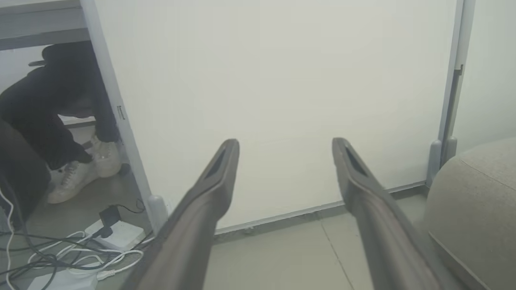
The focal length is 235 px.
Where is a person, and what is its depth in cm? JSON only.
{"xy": [55, 103], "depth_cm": 100.6}
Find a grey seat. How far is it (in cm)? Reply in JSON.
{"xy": [510, 194], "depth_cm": 42.3}
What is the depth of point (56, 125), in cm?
101.7
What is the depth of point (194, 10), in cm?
52.4
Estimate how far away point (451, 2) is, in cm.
68.2
